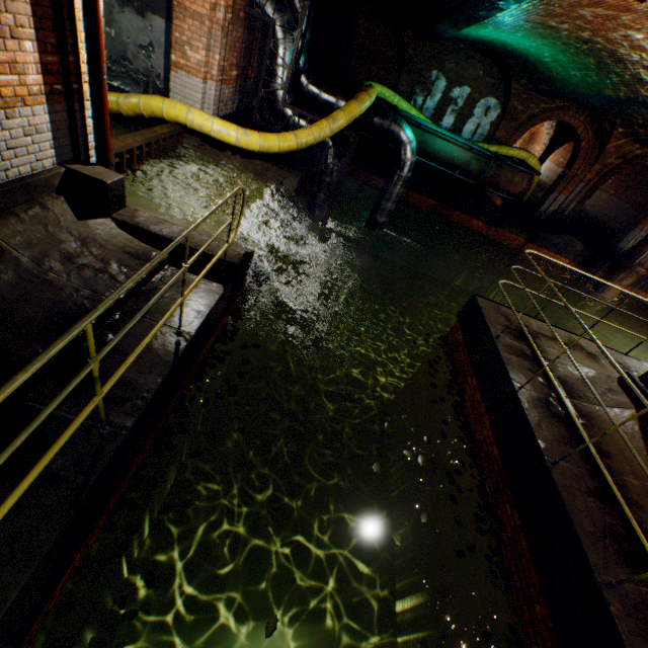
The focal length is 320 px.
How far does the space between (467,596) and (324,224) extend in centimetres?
901

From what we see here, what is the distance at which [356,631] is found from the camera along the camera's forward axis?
19.6 feet

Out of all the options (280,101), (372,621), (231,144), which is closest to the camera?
(372,621)

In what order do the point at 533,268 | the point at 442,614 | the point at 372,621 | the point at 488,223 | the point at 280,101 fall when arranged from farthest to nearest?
the point at 533,268, the point at 488,223, the point at 280,101, the point at 372,621, the point at 442,614

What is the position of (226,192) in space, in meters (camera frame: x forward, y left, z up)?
(7.19, 2.17, 2.91)

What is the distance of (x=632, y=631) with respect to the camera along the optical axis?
2.94 m

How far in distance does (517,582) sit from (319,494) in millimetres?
4705

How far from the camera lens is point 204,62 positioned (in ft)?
21.2

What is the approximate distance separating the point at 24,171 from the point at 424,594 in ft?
27.0

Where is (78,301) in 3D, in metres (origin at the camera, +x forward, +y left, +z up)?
(3.31, 2.51, 0.23)

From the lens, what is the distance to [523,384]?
5.05 m

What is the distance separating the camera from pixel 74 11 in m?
3.34

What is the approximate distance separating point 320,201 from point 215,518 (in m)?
8.44

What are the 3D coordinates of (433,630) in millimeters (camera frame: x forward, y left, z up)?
(5031, -1706, -4756)

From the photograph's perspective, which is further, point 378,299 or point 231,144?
point 378,299

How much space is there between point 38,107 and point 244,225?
360 centimetres

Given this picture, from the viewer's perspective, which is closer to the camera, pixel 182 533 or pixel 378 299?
pixel 182 533

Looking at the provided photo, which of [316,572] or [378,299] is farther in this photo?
[378,299]

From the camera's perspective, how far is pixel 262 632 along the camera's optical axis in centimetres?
584

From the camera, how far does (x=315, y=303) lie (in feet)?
44.7

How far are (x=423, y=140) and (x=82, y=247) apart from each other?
12.3 metres

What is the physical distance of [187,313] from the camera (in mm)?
3877

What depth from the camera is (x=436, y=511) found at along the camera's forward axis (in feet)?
19.5
